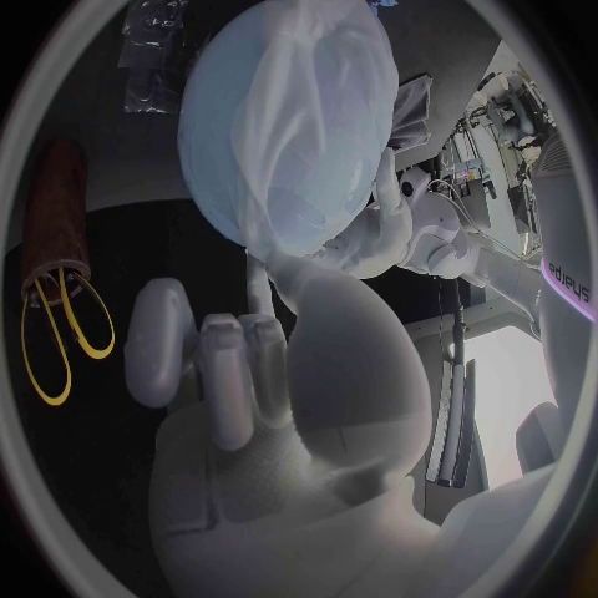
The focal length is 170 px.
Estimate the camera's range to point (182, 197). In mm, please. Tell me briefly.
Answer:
Estimated at 254mm.
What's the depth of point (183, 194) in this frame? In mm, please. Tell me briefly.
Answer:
Maybe 250mm.
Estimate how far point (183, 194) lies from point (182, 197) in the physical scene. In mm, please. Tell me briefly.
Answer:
Close to 7mm.
